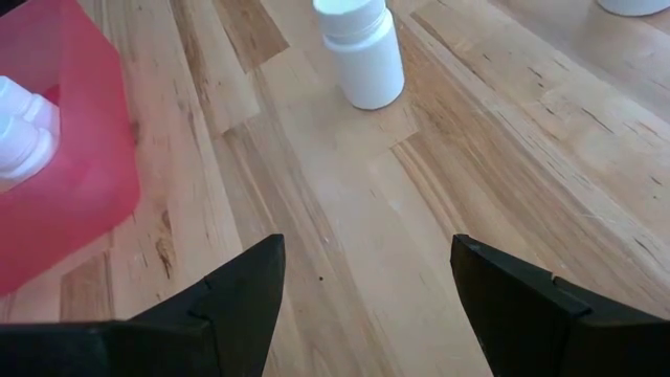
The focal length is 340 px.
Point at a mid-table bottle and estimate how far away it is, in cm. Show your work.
Pixel: (361, 52)
Endpoints: (331, 58), (397, 40)
Size in pixels = sqrt((397 - 331)^2 + (58 - 40)^2) = 68 px
Physical size: about 3.7 cm
Distance = focal length * physical size / size in pixels = 340 * 3.7 / 68 = 18.5 cm
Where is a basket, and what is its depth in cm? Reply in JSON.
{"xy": [58, 169], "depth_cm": 18.6}
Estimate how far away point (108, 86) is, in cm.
28.4
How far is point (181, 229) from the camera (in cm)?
21.6
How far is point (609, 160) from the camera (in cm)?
15.8
